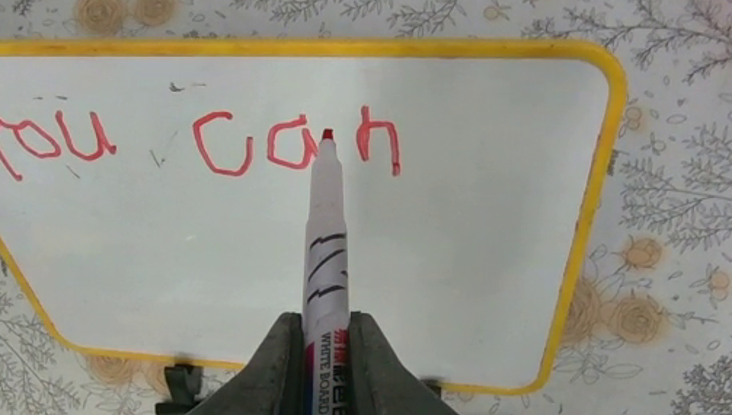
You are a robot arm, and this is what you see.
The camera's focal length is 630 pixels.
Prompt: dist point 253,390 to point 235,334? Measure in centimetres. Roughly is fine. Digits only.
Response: 27

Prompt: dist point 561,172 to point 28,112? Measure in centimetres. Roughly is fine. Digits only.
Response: 23

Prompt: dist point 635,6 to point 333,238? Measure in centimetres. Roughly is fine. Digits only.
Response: 33

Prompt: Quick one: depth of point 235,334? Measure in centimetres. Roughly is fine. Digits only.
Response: 35

